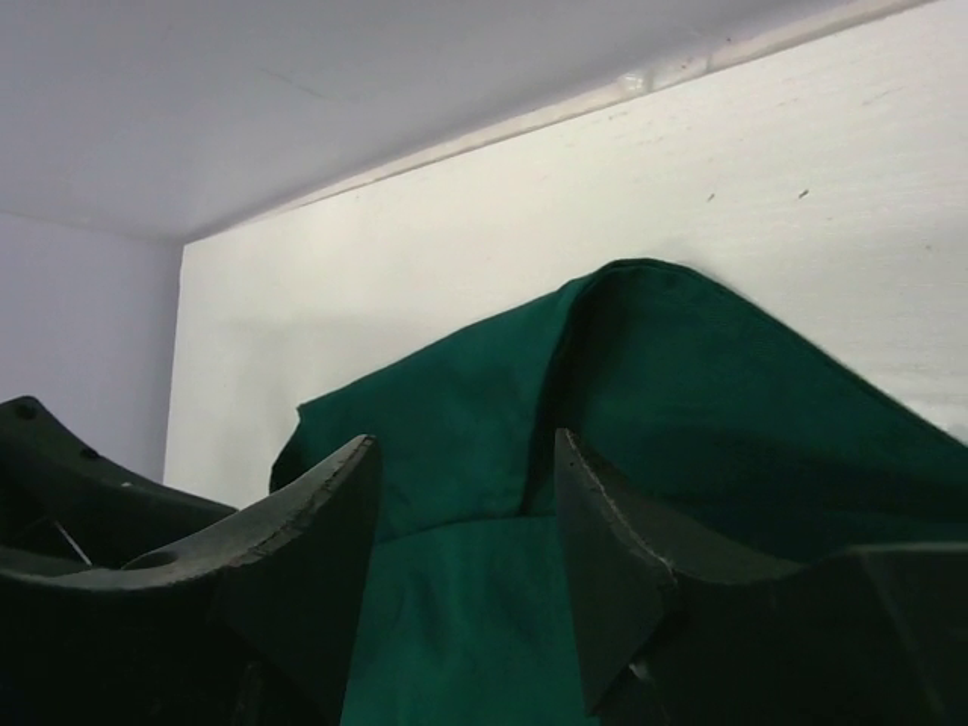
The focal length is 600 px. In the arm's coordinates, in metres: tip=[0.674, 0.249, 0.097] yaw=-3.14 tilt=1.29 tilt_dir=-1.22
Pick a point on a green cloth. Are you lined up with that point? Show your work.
Green cloth: at (720, 412)
Spot straight below the gripper: (599, 456)
Error right in the picture: about 0.042 m
Error up in the picture: about 0.007 m
Picture right, in the arm's axes = (cos(yaw), sin(yaw)) = (cos(-3.14), sin(-3.14)) = (-1.000, -0.002)
Picture up, in the arm's axes = (-sin(yaw), cos(yaw)) = (0.002, -1.000)
Move = error right * picture right + error up * picture up = 0.042 * (-1.000, -0.002) + 0.007 * (0.002, -1.000) = (-0.042, -0.007) m
New position = tip + move = (0.674, 0.249) + (-0.042, -0.007) = (0.632, 0.242) m
Length of the move = sqrt((-0.042)^2 + (-0.007)^2) = 0.043 m
Lined up (within 0.02 m)? 0.043 >= 0.02, so no
